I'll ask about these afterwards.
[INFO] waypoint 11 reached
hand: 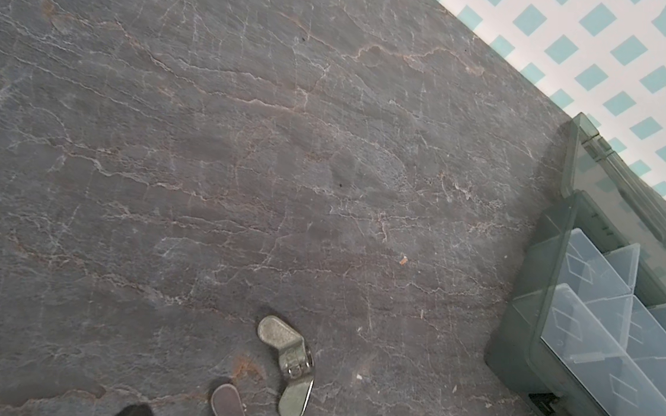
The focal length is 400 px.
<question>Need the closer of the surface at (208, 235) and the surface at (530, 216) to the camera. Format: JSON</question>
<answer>{"value": "surface at (208, 235)"}</answer>
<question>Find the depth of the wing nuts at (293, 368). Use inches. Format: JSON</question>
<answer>{"value_in": 8.8}</answer>
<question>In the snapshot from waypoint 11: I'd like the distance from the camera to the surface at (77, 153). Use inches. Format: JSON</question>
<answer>{"value_in": 9.0}</answer>
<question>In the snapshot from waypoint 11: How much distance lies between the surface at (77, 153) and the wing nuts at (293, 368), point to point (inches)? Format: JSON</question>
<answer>{"value_in": 6.5}</answer>
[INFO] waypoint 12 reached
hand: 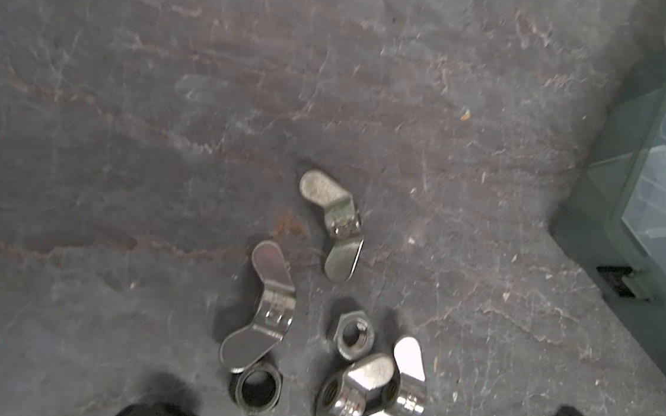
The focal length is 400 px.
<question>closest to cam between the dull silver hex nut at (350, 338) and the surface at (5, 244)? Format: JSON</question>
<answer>{"value": "surface at (5, 244)"}</answer>
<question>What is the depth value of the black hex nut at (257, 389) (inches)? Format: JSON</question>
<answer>{"value_in": 7.1}</answer>
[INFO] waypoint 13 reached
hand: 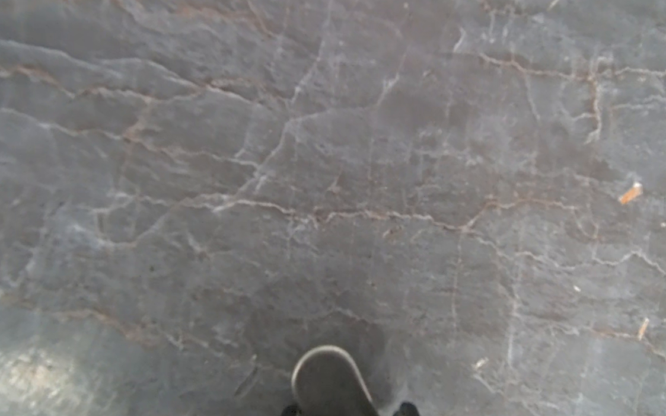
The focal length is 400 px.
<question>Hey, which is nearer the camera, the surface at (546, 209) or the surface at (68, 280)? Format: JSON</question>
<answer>{"value": "surface at (68, 280)"}</answer>
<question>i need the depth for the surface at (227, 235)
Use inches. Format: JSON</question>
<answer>{"value_in": 3.7}</answer>
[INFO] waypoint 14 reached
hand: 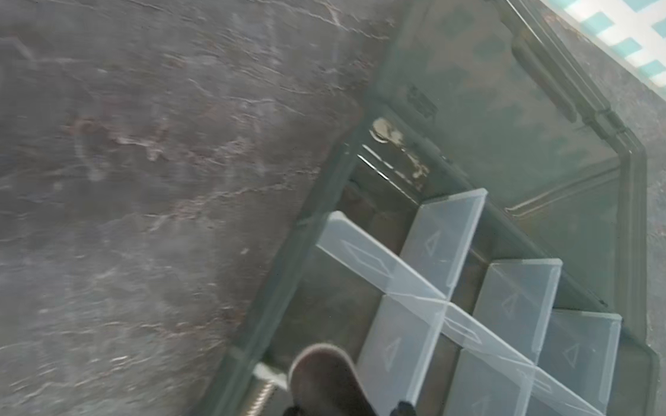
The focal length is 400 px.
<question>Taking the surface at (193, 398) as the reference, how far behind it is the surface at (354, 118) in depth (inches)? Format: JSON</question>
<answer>{"value_in": 2.4}</answer>
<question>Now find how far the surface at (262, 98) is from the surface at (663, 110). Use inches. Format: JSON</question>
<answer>{"value_in": 19.7}</answer>
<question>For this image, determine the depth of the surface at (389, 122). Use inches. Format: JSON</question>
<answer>{"value_in": 8.2}</answer>
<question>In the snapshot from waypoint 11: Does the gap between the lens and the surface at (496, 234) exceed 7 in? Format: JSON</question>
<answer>{"value": true}</answer>
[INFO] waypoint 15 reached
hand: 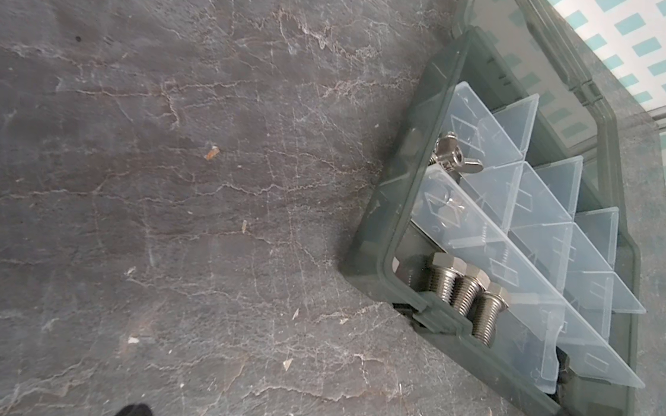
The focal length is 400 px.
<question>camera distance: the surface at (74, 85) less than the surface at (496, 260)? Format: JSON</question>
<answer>{"value": true}</answer>
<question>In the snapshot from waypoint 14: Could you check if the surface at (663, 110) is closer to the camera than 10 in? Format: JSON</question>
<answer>{"value": false}</answer>
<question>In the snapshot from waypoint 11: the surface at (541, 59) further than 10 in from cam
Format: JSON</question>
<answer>{"value": true}</answer>
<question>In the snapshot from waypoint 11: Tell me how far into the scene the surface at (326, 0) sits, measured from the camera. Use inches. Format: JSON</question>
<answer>{"value_in": 15.1}</answer>
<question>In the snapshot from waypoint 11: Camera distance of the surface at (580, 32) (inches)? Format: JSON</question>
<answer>{"value_in": 19.6}</answer>
